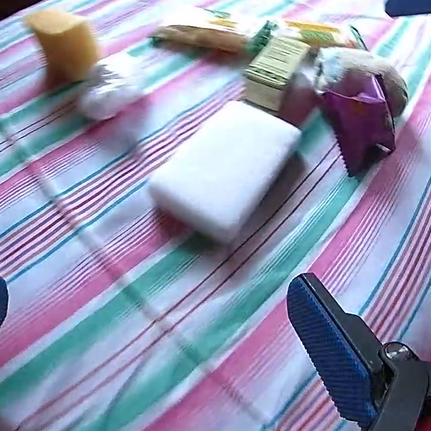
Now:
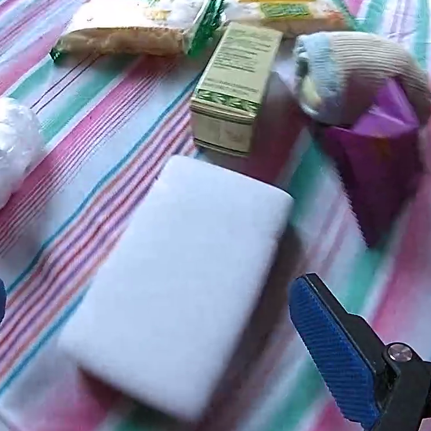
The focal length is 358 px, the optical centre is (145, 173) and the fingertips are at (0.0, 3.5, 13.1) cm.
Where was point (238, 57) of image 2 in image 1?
[278, 54]
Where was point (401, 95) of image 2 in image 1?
[378, 86]
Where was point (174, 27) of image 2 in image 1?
[240, 32]
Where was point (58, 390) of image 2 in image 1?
[135, 224]
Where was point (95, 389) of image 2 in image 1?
[163, 222]
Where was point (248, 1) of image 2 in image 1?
[292, 26]
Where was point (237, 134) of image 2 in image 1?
[272, 96]
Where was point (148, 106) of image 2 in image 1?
[217, 79]
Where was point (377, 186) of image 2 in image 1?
[356, 134]
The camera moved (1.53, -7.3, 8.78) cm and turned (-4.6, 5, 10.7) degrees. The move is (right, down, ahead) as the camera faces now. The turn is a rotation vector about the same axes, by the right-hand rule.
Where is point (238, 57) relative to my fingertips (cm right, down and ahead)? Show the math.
In image 1: (278, 54)
Lens distortion: too large to triangulate
Depth by eye: about 17.2 cm
Right of the camera: about 4.7 cm
Down from the camera: about -5.9 cm
From the fingertips = (right, down, depth) - fingertips = (4.7, -5.9, 17.2) - (0.0, 3.5, 13.1) = (4.7, -9.4, 4.1) cm
Between the fingers? no
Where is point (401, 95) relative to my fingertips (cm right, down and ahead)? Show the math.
In image 1: (378, 86)
Lens distortion: too large to triangulate
Depth by eye: about 13.1 cm
Right of the camera: about 11.8 cm
Down from the camera: about -3.6 cm
From the fingertips = (right, down, depth) - fingertips = (11.8, -3.6, 13.1) - (0.0, 3.5, 13.1) = (11.8, -7.1, 0.0) cm
Between the fingers? no
